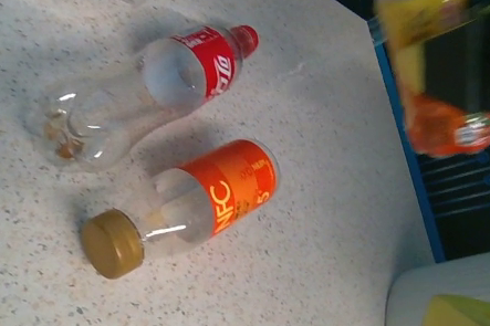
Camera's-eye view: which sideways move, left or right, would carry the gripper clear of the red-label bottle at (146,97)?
right

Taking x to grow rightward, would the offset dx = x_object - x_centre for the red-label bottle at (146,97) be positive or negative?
negative

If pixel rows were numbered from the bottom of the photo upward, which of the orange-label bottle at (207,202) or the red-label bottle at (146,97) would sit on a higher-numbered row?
the red-label bottle

